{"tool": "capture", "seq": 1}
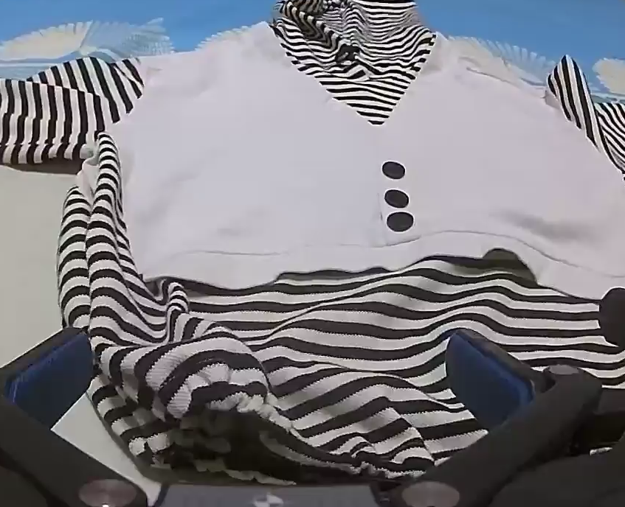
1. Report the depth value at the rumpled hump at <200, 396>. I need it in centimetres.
~23.6 cm
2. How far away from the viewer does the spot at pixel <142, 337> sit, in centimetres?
~27.7 cm
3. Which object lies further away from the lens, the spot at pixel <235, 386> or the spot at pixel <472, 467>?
the spot at pixel <235, 386>
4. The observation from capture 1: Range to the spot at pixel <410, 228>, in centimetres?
~41.4 cm
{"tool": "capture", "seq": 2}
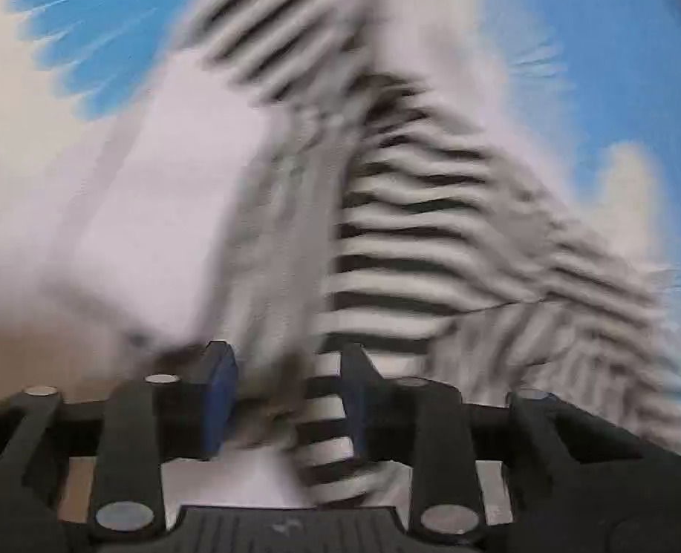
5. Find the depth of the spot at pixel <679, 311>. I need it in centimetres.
~52.1 cm
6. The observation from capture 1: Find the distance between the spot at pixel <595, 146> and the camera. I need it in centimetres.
~54.9 cm
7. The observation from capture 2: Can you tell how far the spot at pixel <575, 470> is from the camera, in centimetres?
~7.2 cm
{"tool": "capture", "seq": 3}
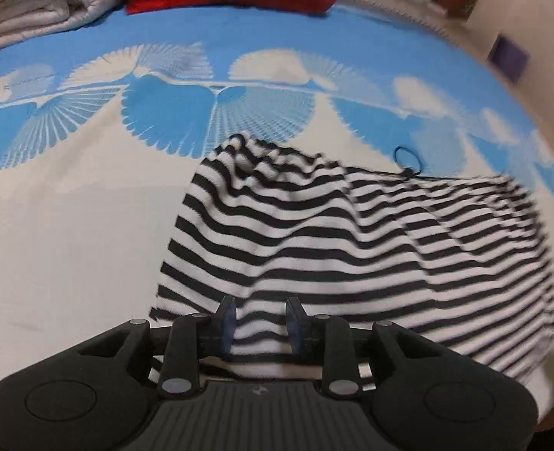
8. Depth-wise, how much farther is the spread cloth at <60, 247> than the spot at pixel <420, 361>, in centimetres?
~14.2 cm
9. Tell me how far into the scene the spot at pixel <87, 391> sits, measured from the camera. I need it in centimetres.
~4.7 cm
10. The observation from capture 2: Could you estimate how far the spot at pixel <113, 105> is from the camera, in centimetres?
~19.8 cm
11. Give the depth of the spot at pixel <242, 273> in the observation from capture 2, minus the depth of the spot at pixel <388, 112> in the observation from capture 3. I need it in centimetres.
-19.9 cm
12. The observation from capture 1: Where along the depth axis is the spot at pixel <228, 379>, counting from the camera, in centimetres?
~24.1 cm
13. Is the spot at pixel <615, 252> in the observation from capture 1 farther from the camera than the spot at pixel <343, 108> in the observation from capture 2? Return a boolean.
true
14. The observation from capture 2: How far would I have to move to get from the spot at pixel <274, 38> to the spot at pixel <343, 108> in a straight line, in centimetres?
~4.8 cm
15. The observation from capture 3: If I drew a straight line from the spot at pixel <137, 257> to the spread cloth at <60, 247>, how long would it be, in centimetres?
~8.4 cm
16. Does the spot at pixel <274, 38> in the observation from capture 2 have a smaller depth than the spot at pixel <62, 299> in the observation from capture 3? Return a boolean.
false
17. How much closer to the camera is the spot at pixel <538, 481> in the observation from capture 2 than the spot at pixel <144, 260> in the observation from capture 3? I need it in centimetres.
14.6 cm
